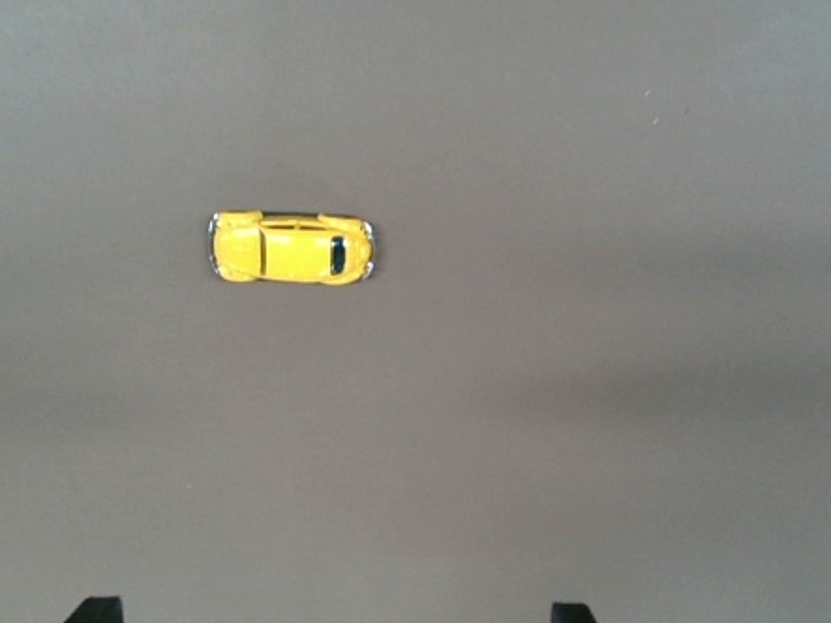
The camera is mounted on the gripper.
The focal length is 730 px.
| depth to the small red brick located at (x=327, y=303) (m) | small red brick not found |
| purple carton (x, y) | not visible |
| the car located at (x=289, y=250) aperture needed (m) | 0.045 |
